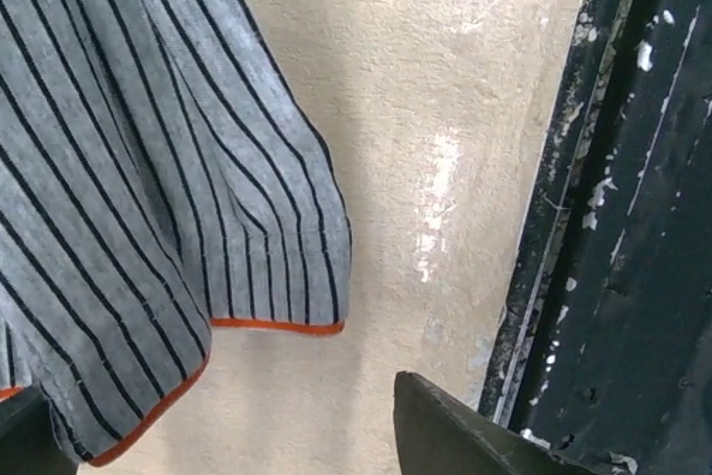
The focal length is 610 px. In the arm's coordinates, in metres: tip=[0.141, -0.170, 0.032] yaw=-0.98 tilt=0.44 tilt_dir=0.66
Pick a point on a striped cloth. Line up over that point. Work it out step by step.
Striped cloth: pixel (4, 142)
Going straight down, the gripper lands at: (246, 331)
Offset right in the picture ≈ -0.043 m
Offset up in the picture ≈ 0.059 m
Picture right, in the arm's axes = (cos(yaw), sin(yaw)) = (cos(-0.98), sin(-0.98)) = (0.557, -0.830)
Picture up, in the arm's axes = (-sin(yaw), cos(yaw)) = (0.830, 0.557)
Move = offset right × picture right + offset up × picture up = -0.043 × (0.557, -0.830) + 0.059 × (0.830, 0.557) = (0.025, 0.069) m
New position = tip + move = (0.141, -0.170) + (0.025, 0.069) = (0.166, -0.101) m
Length of the move = √(0.025² + 0.069²) = 0.073 m
Lined up to begin with (within 0.02 m)? 0.073 ≥ 0.02, so no
